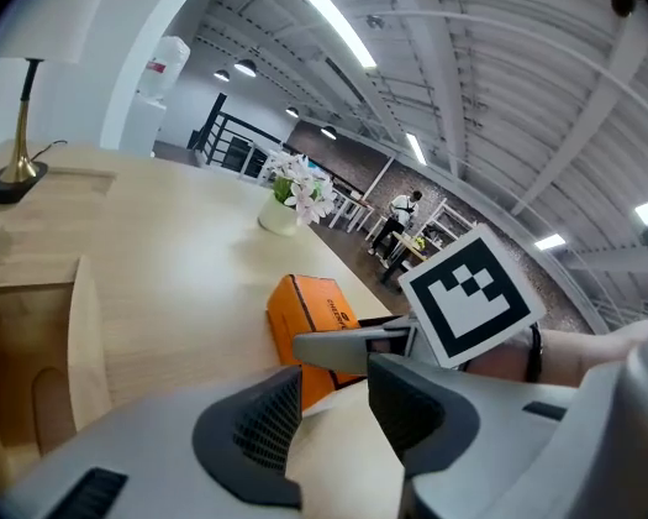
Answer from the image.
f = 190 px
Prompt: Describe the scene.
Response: A gripper with dark ribbed fingertips reaches toward an orange box on a pale wooden table, which also holds a lamp, an open wooden compartment and a pot of white flowers. A black and white square marker is attached near the gripper, and part of an arm with a black wristband shows on the right. Behind is a large room with a curved white ceiling, a brick wall and a person standing near some tables.

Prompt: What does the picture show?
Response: A gripper is at an orange box on a light wooden table in a large room with a curved ceiling.

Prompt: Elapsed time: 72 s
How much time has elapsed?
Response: 72 seconds have elapsed.

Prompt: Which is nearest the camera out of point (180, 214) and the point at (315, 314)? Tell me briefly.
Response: The closer one is the point at (315, 314).

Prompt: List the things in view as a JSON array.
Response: ["gripper", "orange box", "wooden table", "table lamp", "white flowers in a pot", "black and white marker", "arm with a black wristband", "person", "ceiling lights", "water jug", "brick wall"]

